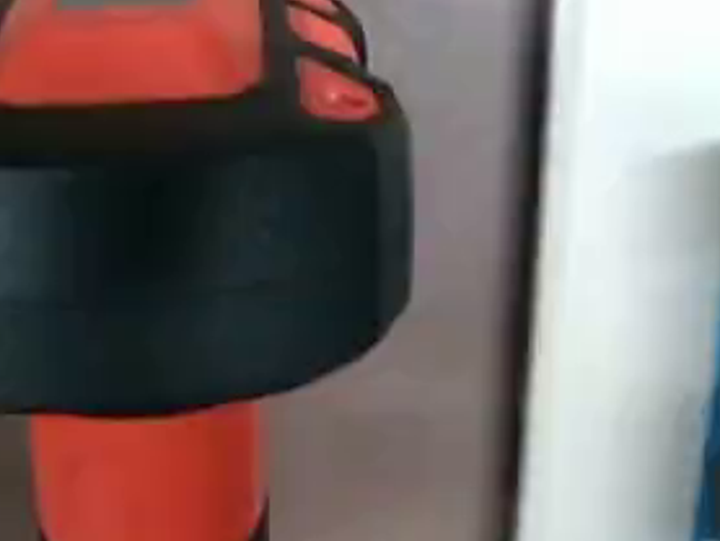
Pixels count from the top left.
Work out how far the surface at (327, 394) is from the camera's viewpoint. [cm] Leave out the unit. 25.8
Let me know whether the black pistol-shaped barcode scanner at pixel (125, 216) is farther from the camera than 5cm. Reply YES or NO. YES
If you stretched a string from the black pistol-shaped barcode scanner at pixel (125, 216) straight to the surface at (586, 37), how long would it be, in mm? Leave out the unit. 188
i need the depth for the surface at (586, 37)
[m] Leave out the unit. 0.245
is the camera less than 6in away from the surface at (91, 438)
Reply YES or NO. YES
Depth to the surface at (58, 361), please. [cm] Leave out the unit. 8.1
